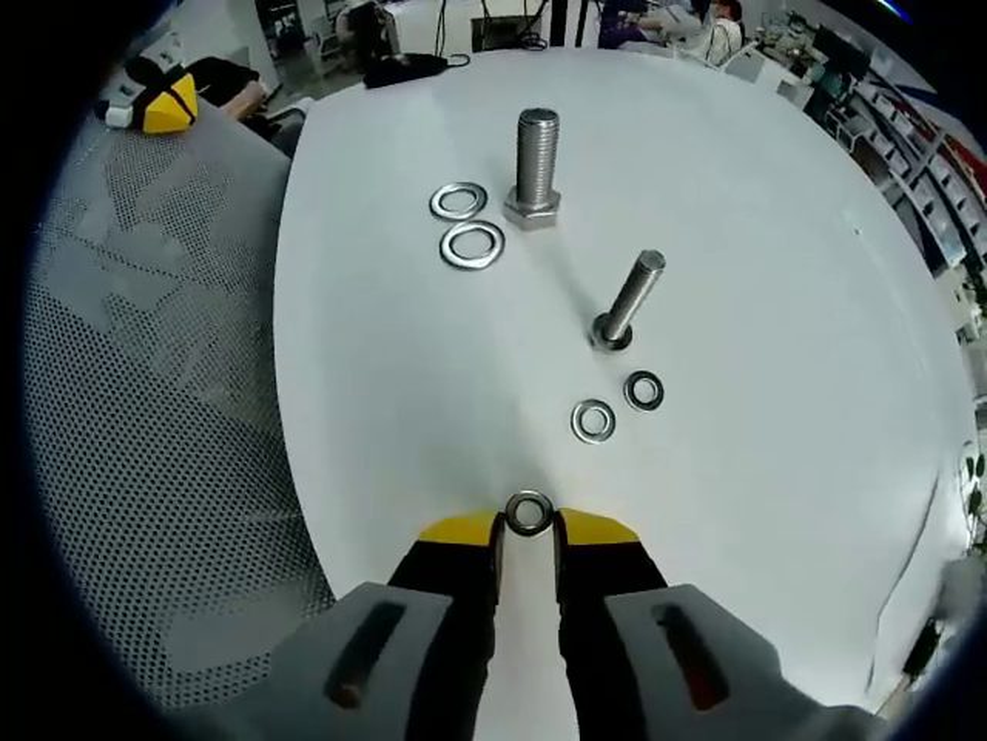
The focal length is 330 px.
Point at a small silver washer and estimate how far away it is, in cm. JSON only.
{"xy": [591, 405], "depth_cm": 14.0}
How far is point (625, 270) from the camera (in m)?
0.164
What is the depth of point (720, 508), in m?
0.123
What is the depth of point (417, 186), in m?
0.188
